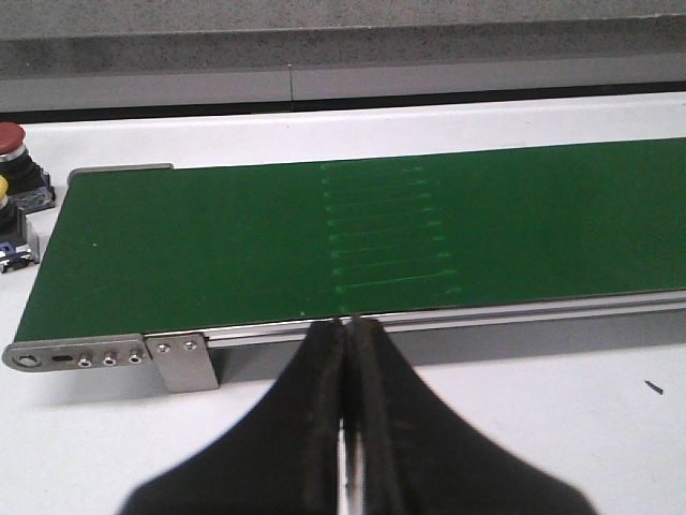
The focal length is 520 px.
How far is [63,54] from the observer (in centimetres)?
50.4

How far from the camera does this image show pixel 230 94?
1.856 ft

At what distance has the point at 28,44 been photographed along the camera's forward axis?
0.49 m

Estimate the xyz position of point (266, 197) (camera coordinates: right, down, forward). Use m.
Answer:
(-0.058, -0.027, 0.392)

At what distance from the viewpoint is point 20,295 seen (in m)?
0.41

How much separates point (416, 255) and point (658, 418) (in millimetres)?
192

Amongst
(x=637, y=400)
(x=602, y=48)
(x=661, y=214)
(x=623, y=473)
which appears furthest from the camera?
(x=602, y=48)

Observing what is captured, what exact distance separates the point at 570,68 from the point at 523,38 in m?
0.09

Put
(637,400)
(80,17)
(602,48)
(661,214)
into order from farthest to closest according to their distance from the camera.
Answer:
(602,48) → (80,17) → (661,214) → (637,400)

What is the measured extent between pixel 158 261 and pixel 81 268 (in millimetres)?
48

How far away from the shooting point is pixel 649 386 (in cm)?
36.6

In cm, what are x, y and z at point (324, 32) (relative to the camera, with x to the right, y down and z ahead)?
(-1.9, -19.4, 51.0)

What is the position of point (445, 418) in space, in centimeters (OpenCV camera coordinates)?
(1.5, 2.7, 7.7)

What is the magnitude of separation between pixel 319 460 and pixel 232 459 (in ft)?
0.04

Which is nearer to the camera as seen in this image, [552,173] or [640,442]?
[640,442]

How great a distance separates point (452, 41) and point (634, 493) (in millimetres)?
413

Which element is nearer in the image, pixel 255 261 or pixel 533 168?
pixel 255 261

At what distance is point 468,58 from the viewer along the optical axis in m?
0.55

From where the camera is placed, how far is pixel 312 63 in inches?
21.11

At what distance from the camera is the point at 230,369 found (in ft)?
1.22

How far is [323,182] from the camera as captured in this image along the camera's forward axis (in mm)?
404

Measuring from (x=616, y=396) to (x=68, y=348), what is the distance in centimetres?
35.3

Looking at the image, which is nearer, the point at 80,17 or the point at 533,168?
the point at 533,168
